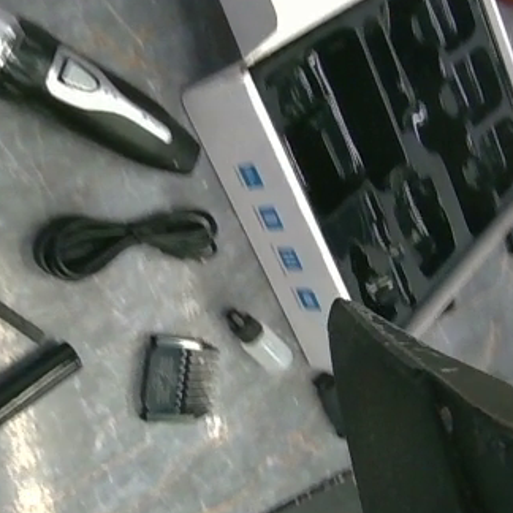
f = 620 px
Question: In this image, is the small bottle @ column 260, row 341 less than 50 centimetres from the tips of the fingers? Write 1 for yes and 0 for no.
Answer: 1

